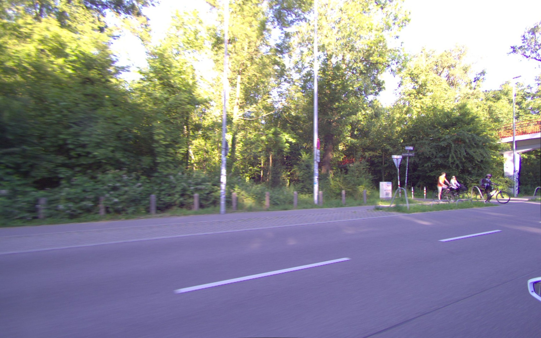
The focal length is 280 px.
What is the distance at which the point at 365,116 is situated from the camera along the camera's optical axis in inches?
888

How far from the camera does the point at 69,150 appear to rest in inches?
400

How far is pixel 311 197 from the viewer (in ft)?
50.5

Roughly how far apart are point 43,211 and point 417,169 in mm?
27797

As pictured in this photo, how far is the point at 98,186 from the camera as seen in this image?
367 inches

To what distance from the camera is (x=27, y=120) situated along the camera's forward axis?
8.95 m

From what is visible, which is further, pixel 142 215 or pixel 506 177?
pixel 506 177

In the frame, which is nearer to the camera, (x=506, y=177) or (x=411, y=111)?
(x=506, y=177)

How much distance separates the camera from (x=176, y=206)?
11.1m

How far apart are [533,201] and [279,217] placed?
16359mm

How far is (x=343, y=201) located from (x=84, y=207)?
1152cm

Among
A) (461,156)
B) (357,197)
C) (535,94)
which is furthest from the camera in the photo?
(535,94)

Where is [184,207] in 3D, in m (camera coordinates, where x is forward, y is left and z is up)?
(11.28, 3.58, -1.41)

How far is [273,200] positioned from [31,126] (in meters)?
9.49

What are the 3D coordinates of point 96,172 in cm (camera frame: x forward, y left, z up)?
(1034, 657, -5)

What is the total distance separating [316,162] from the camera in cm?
1526

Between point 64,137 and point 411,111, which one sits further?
point 411,111

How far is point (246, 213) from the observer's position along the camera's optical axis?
1010 cm

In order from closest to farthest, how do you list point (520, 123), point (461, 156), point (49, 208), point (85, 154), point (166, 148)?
point (49, 208), point (85, 154), point (166, 148), point (461, 156), point (520, 123)

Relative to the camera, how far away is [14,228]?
7.41 metres

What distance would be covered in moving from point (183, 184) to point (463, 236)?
947 centimetres

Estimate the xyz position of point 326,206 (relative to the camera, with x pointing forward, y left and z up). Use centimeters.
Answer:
(1320, -257, -163)

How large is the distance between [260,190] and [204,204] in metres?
3.16
